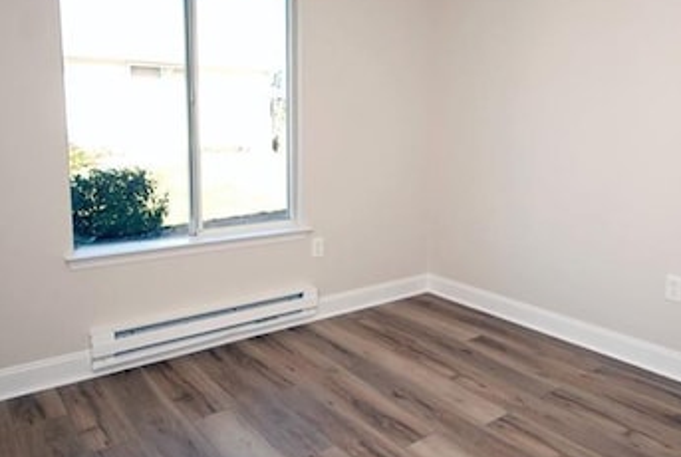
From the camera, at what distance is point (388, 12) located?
11.9ft

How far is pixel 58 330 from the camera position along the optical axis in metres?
2.89

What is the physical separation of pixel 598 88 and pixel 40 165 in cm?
282

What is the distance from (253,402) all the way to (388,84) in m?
2.19

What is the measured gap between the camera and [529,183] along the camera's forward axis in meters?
3.31

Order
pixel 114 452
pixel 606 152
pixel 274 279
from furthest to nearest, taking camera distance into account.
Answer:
1. pixel 274 279
2. pixel 606 152
3. pixel 114 452

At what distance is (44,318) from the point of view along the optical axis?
2.85m

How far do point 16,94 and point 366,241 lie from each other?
2.14 metres

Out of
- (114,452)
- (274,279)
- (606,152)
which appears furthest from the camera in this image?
(274,279)

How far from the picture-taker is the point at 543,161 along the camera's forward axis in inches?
126

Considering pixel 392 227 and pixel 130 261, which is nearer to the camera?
pixel 130 261

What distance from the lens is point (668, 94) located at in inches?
98.1

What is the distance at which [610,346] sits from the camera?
294cm

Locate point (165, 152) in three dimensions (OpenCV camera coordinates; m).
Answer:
(-0.94, -0.44, 3.15)

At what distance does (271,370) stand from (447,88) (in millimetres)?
2213

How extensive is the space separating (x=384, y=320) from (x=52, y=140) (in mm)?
2103

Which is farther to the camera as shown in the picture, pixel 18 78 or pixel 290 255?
pixel 290 255

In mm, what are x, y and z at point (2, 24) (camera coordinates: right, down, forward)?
(-1456, -905, 2545)

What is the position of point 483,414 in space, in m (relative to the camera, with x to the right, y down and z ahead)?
(0.65, 0.81, 2.45)

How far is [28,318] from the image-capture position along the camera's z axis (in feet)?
9.22

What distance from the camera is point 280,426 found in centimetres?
245

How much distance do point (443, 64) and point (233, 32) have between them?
148cm

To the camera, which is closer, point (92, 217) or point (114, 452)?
point (114, 452)
